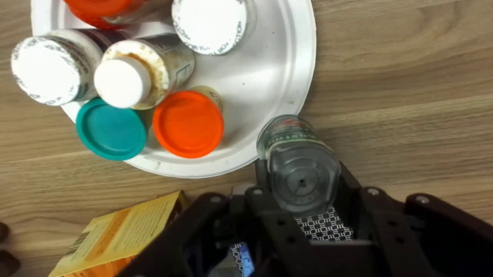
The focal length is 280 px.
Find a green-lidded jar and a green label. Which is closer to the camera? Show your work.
Green-lidded jar: at (112, 128), depth ≈ 20.9 cm
Green label: at (292, 137), depth ≈ 15.7 cm
Compare the depths: 15.7 < 20.9
Closer: green label
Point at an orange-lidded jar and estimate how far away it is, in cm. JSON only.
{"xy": [188, 123], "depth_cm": 20.2}
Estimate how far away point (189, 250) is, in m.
0.09
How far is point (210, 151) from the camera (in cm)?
20.9
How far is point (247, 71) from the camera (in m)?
0.24
